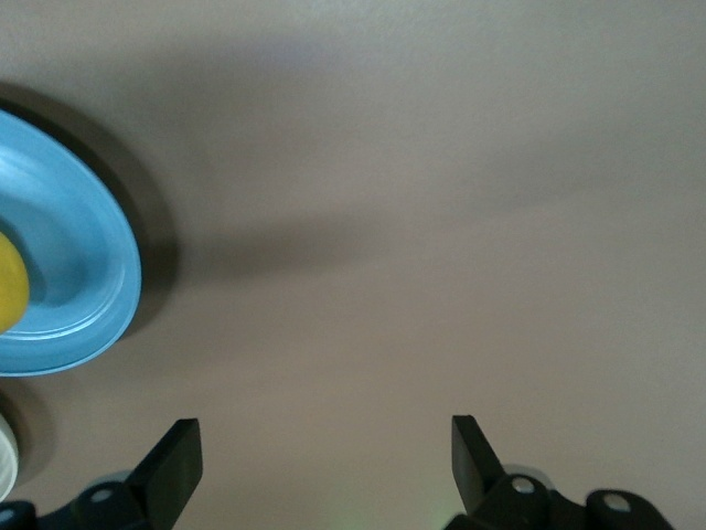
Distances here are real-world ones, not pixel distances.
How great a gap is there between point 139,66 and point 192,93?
3.2 centimetres

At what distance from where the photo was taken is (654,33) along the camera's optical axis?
0.273m

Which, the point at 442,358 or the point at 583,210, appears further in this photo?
the point at 442,358

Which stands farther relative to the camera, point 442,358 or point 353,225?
point 442,358

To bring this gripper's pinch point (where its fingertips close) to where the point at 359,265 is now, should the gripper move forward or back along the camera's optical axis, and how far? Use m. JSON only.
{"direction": "forward", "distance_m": 0.167}

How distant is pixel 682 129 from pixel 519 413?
28.8cm

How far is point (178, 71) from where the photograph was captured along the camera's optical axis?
0.836ft

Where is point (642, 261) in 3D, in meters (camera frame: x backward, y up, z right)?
(-0.358, 0.005, 0.243)

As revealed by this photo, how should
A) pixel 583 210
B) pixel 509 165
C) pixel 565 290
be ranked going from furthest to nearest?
pixel 565 290, pixel 583 210, pixel 509 165

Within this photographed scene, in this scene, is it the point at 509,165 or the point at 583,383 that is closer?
the point at 509,165

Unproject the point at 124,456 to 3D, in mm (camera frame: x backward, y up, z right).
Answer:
(-404, -181, -221)

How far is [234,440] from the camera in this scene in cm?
40.8

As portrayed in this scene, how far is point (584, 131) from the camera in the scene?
0.299 metres

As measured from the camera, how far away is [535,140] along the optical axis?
0.298 metres

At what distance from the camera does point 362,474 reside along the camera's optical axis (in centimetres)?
45.3

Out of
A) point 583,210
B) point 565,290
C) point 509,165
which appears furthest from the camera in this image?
point 565,290

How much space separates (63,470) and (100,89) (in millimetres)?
359

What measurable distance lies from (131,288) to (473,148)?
0.845 ft

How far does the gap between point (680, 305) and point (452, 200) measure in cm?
25.1

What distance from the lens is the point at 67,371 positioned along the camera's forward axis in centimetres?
35.0

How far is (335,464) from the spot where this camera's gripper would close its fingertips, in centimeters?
31.2

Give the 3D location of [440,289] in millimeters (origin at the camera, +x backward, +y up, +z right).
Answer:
(-349, -19, 70)

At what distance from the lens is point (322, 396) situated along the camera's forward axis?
393 millimetres

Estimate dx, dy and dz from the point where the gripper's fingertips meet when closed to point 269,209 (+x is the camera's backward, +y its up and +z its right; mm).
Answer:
(-138, 100, -50)

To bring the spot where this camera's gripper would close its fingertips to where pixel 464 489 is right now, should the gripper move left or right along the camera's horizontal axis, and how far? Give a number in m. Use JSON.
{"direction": "right", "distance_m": 0.045}

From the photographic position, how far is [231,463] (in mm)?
424

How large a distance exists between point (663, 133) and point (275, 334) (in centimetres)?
33.0
